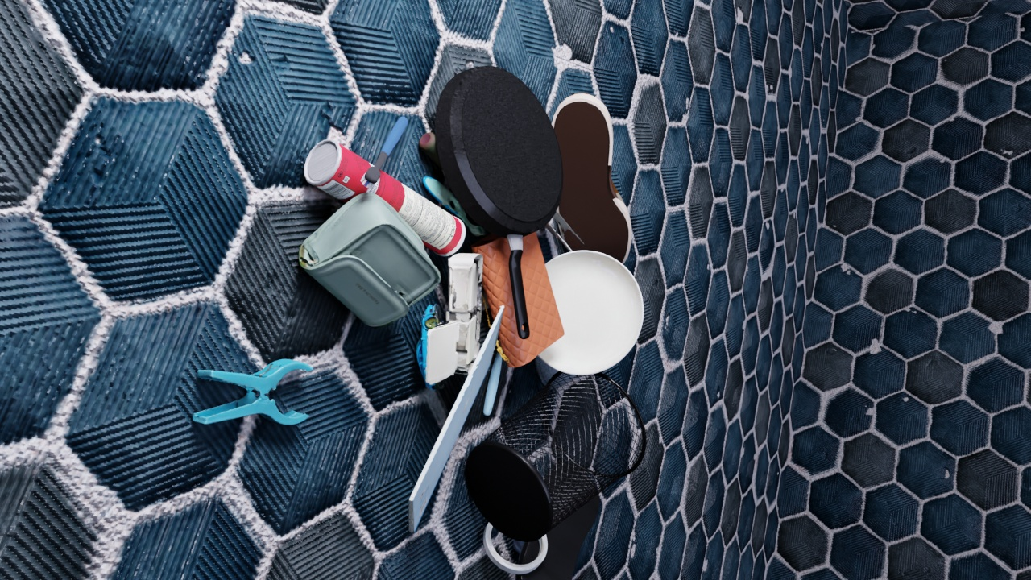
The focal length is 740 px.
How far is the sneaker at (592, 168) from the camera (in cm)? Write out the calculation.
Edge pixels: (587, 93), (621, 262)
Actual span across the view ~ 27.5 cm
Span in the image = sqrt((621 - 587)**2 + (262 - 93)**2) = 172 px
Distance = focal length * actual span / span in the image = 740 * 27.5 / 172 = 118.3 cm
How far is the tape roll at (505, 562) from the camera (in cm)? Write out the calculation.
Edge pixels: (482, 541), (546, 555)
Actual span across the view ~ 9.3 cm
Span in the image = sqrt((546 - 482)**2 + (555 - 541)**2) = 66 px
Distance = focal length * actual span / span in the image = 740 * 9.3 / 66 = 104.3 cm
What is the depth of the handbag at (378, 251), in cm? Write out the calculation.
Edge pixels: (323, 222), (407, 313)
Actual span across the view ~ 13.0 cm
Span in the image = sqrt((407 - 323)**2 + (313 - 222)**2) = 124 px
Distance = focal length * actual span / span in the image = 740 * 13.0 / 124 = 77.6 cm
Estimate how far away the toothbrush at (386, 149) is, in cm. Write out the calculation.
Edge pixels: (406, 117), (365, 186)
Actual span across the view ~ 8.6 cm
Span in the image = sqrt((406 - 365)**2 + (186 - 117)**2) = 80 px
Distance = focal length * actual span / span in the image = 740 * 8.6 / 80 = 79.5 cm
